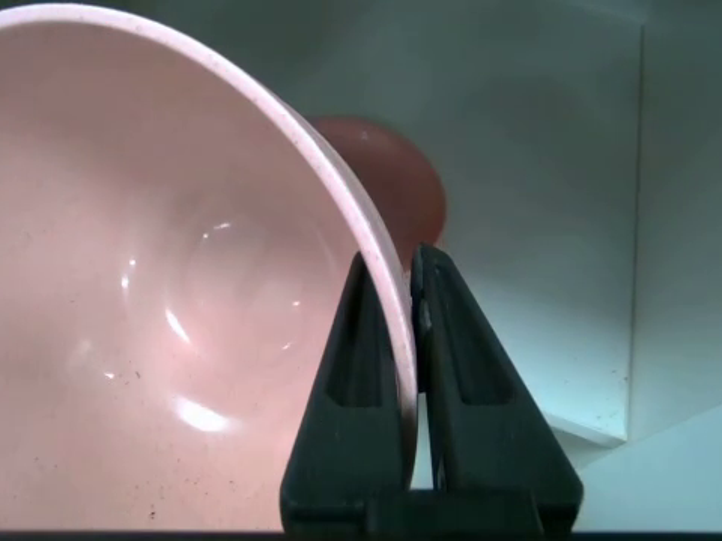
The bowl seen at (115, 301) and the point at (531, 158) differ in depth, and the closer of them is the bowl seen at (115, 301).
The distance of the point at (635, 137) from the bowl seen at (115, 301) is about 376 millimetres.
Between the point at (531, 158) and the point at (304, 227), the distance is 270 millimetres.
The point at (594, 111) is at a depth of 383 millimetres.
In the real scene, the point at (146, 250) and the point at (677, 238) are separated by 297 millimetres, point to point.
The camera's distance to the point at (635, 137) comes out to 370 millimetres.
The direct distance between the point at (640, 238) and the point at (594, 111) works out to 115 millimetres.
